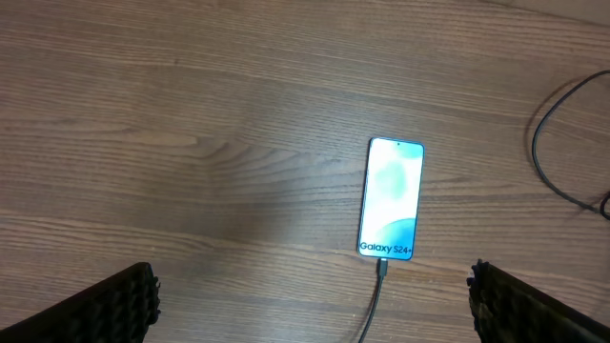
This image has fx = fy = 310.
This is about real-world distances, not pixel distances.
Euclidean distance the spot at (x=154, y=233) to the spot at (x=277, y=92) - 237 millimeters
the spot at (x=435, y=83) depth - 430 millimeters
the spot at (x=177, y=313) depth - 387 millimeters
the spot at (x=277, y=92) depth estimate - 406 millimeters
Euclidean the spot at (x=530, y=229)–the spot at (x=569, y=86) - 219 millimeters
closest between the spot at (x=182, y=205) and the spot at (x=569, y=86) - The spot at (x=182, y=205)
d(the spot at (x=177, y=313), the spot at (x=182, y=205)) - 136 millimeters
